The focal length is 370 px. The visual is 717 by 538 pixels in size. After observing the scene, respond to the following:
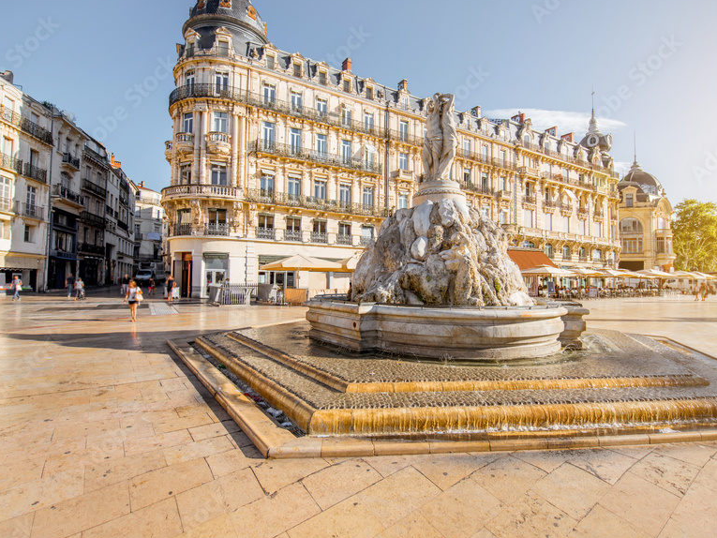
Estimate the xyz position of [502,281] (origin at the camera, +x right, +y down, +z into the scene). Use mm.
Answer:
(3020, 258, 7573)

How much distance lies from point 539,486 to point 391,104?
109 ft

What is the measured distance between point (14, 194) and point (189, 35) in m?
15.9

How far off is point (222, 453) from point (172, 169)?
27.2 meters

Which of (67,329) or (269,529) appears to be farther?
(67,329)

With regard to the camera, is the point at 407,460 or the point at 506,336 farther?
the point at 506,336

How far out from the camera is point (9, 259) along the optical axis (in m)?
25.0

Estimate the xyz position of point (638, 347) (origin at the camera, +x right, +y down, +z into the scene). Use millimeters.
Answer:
(5684, 1578, 7273)

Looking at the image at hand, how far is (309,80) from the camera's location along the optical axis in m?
28.6

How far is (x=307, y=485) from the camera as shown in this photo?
2.87 meters

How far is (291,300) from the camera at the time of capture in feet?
66.3

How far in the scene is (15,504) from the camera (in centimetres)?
264

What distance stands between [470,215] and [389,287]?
2.95 m

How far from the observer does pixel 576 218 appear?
137ft

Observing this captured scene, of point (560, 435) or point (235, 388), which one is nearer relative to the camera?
point (560, 435)

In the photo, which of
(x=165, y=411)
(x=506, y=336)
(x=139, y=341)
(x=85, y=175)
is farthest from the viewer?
(x=85, y=175)

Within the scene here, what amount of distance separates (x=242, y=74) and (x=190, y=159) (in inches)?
274

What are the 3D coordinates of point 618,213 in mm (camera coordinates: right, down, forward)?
(34634, -7445, 47885)

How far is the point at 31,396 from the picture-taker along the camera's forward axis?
484 centimetres

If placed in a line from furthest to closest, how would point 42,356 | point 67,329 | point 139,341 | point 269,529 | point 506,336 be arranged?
point 67,329
point 139,341
point 42,356
point 506,336
point 269,529

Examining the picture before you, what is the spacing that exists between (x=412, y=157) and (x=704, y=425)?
3099cm

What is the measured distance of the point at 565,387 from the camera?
15.1 feet

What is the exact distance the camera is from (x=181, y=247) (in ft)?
83.1
